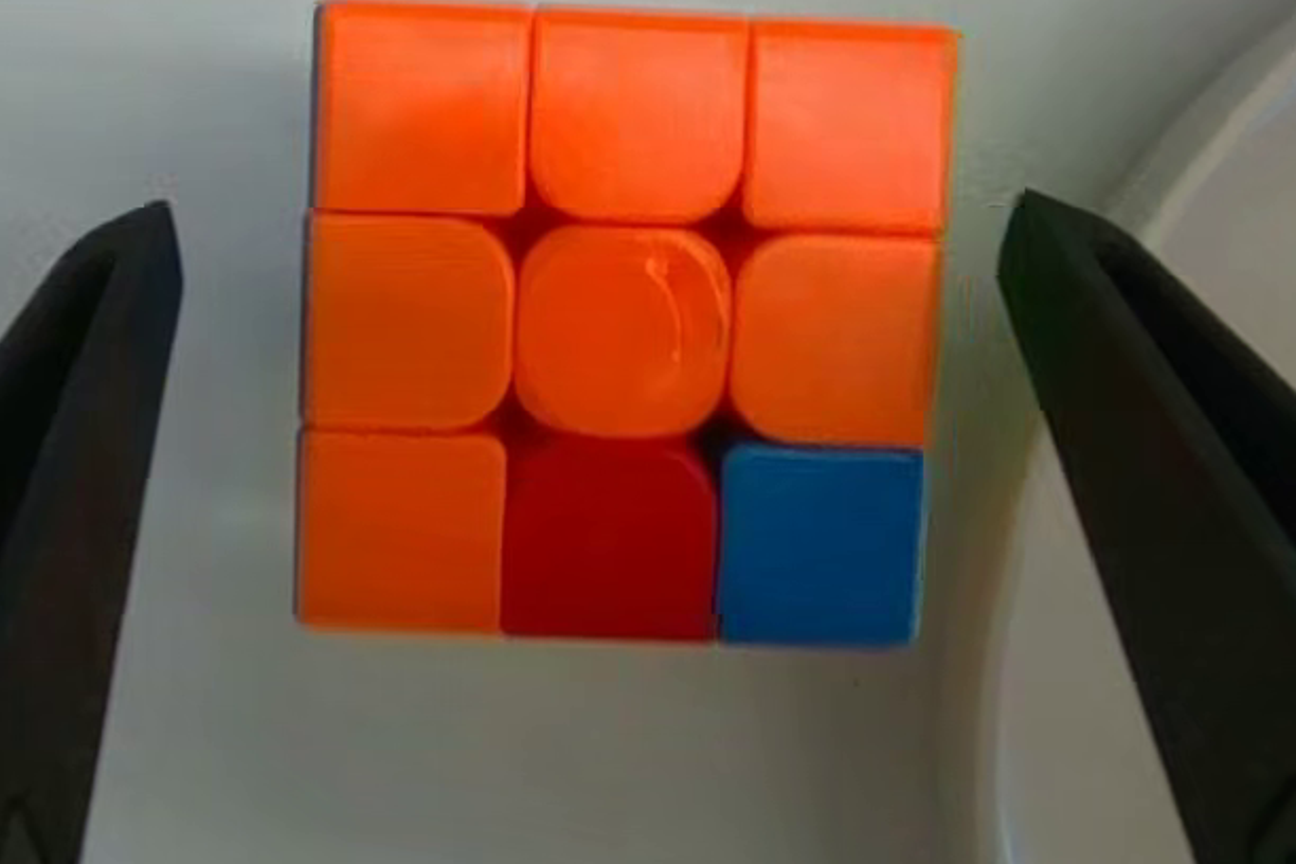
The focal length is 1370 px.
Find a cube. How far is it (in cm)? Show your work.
Position in the image: (621, 325)
Endpoints: (303, 311), (935, 342)
Size in pixels = √((935 - 303)² + (342 - 311)²) = 633 px
Actual size ≈ 5.7 cm
Depth = focal length · actual size / size in pixels = 1370 · 5.7 / 633 = 12.3 cm
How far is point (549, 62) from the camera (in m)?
0.119
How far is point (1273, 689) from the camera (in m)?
0.081
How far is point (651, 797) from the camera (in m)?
0.181
